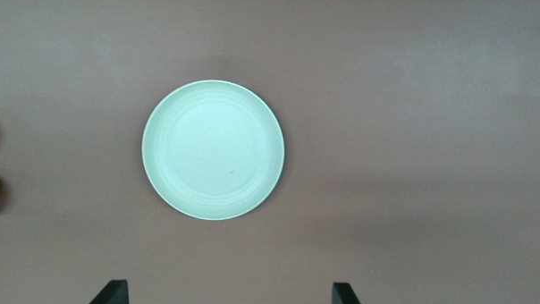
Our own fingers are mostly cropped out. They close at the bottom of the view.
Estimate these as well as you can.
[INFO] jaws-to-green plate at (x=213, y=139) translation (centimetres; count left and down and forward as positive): 6, -5, 41
